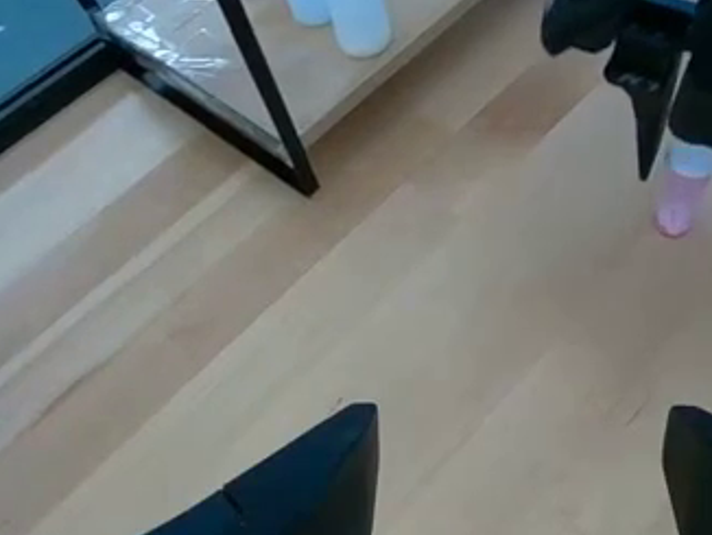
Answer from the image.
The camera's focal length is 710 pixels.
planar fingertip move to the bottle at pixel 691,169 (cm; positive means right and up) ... (10.9, 0.7)
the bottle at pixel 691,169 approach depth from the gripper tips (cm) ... 27.1
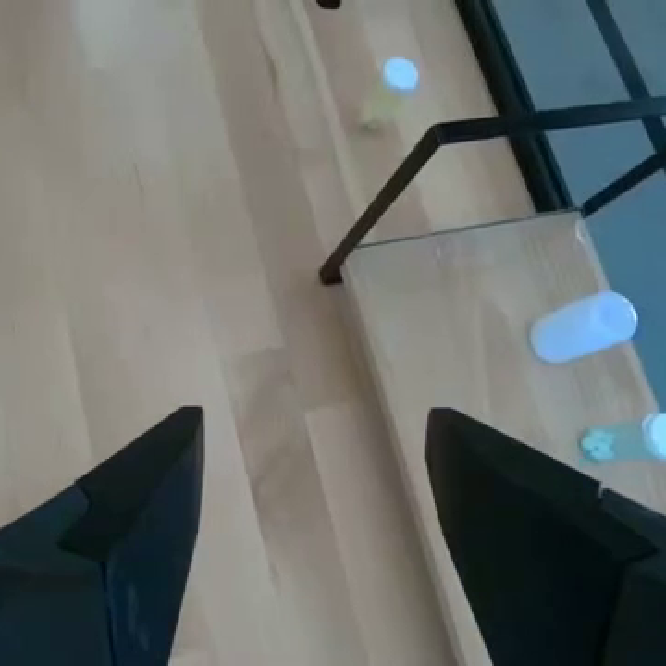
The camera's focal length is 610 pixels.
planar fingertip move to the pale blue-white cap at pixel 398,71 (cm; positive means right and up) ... (9.2, 8.0)
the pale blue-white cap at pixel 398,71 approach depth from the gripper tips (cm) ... 37.3
